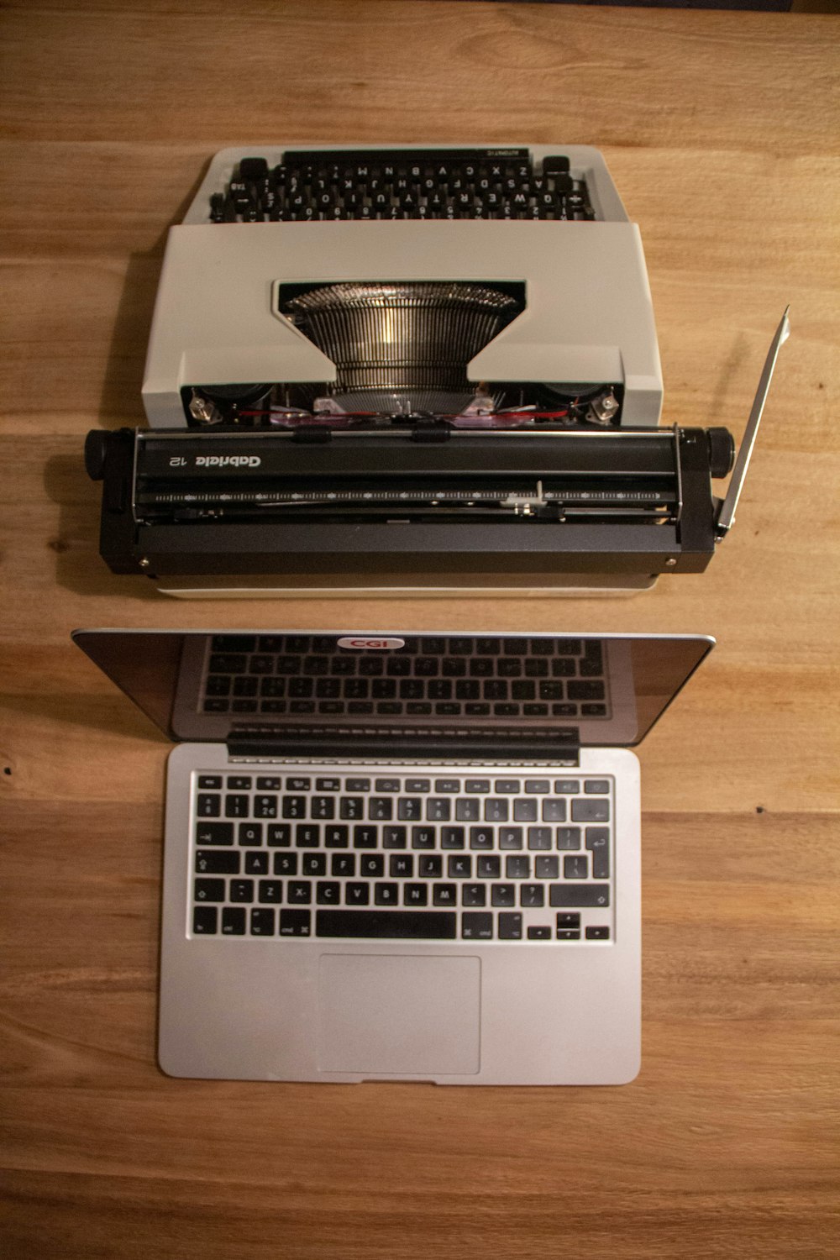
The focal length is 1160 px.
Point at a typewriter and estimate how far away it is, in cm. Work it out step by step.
Position in the image: (408, 388)
Endpoints: (91, 433), (766, 388)
Apparent size = sqrt((766 - 91)^2 + (433 - 388)^2) = 676 px
True size ≈ 39.4 cm
Depth = focal length * true size / apparent size = 1160 * 39.4 / 676 = 67.6 cm
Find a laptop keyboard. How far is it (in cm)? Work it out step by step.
Position in the image: (405, 857)
Endpoints: (193, 853), (612, 857)
Apparent size = sqrt((612 - 193)^2 + (857 - 853)^2) = 419 px
True size ≈ 25.9 cm
Depth = focal length * true size / apparent size = 1160 * 25.9 / 419 = 71.7 cm
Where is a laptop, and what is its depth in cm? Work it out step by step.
Position in the image: (401, 852)
Endpoints: (169, 821), (637, 877)
Apparent size = sqrt((637 - 169)^2 + (877 - 821)^2) = 471 px
True size ≈ 28.8 cm
Depth = focal length * true size / apparent size = 1160 * 28.8 / 471 = 70.9 cm
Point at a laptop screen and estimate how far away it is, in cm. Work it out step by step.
Position in the image: (396, 685)
Endpoints: (78, 645), (678, 685)
Apparent size = sqrt((678 - 78)^2 + (685 - 645)^2) = 601 px
True size ≈ 34.5 cm
Depth = focal length * true size / apparent size = 1160 * 34.5 / 601 = 66.6 cm
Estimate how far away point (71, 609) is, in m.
0.727
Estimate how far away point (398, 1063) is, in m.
0.700
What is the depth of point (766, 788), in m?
0.725
